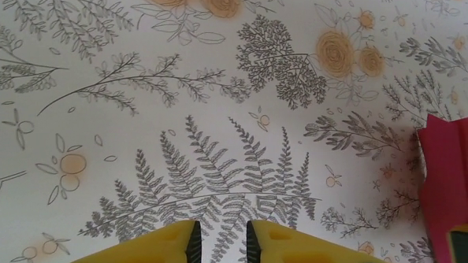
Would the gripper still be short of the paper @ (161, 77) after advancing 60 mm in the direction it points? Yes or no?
yes
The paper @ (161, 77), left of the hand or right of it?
left
